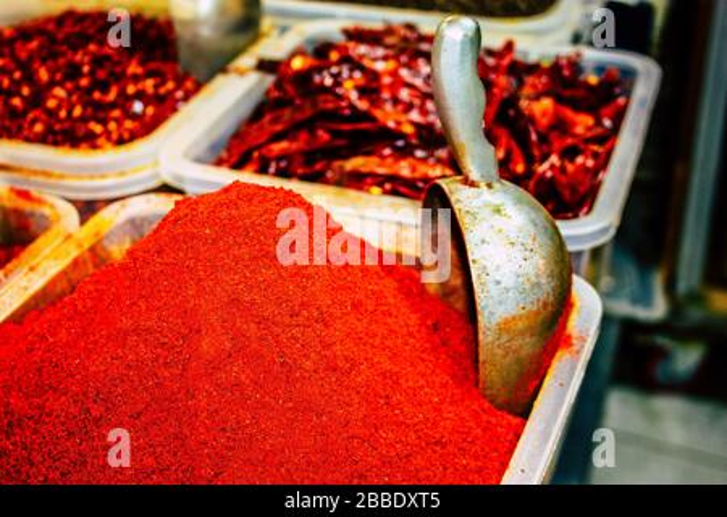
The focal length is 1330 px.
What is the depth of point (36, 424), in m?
0.76
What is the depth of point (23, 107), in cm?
112.8
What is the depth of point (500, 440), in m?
0.78
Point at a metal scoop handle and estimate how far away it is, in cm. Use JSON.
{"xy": [462, 97], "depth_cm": 77.5}
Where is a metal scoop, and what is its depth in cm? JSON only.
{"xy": [493, 236], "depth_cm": 78.9}
